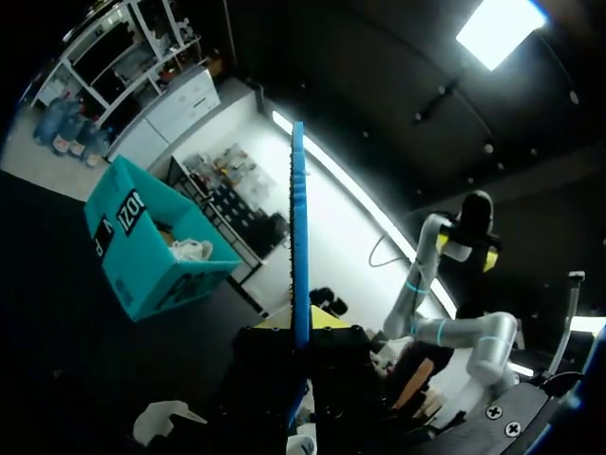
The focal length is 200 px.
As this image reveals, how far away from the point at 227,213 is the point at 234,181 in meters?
0.600

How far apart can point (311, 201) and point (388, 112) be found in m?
1.883

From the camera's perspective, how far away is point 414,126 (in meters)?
2.059

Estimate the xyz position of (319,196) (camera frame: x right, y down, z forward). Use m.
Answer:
(0.281, -0.530, 3.363)

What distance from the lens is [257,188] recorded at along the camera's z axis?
2.955m

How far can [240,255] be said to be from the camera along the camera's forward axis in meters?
3.072

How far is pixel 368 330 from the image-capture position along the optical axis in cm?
305.5

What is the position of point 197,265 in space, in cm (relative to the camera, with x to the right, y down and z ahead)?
(-18.5, 6.5, 31.1)

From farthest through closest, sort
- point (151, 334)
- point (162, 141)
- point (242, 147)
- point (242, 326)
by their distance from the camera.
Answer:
point (242, 147), point (162, 141), point (242, 326), point (151, 334)

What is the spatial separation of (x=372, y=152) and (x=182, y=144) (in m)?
3.215

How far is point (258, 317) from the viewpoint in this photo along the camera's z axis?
2.551ft

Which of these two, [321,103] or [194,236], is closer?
[194,236]

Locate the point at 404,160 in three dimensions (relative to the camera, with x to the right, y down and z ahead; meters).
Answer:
(1.553, -1.046, 2.690)

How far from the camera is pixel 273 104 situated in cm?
312.9

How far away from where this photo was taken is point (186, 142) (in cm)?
274.7

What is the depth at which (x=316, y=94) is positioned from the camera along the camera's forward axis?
296.7 cm

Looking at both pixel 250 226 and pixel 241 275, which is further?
pixel 241 275

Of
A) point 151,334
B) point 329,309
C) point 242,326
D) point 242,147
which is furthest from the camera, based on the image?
point 242,147

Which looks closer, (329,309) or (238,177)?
(329,309)

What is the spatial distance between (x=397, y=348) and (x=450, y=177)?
3144 millimetres

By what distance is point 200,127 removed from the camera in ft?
8.989

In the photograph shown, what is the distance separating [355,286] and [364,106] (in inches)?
112.17

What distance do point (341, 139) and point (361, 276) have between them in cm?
240.4
